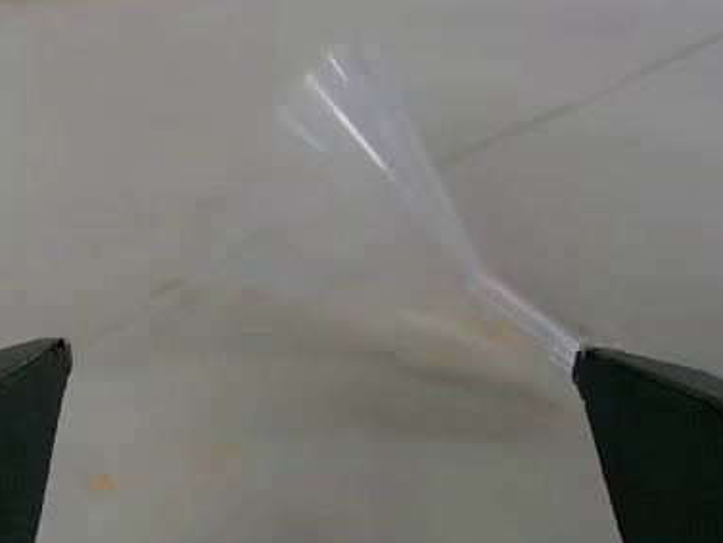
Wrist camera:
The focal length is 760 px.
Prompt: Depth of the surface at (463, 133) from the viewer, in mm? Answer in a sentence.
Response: In this image, the depth of the surface at (463, 133) is roughly 209 millimeters.

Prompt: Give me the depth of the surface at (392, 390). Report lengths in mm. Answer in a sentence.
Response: In camera coordinates, the surface at (392, 390) has a depth of 147 millimeters.

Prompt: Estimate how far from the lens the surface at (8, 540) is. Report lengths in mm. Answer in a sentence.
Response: The scene depth at the surface at (8, 540) is 71 millimeters.

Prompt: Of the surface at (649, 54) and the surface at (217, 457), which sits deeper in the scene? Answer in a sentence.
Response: From the camera's viewpoint, the farther of the surface at (649, 54) and the surface at (217, 457) is the surface at (649, 54).

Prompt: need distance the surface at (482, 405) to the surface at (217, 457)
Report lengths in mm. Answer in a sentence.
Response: Going straight from the surface at (482, 405) to the surface at (217, 457) covers 49 millimeters.

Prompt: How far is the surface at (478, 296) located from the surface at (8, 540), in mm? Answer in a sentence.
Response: Between the surface at (478, 296) and the surface at (8, 540), the distance is 112 millimeters.

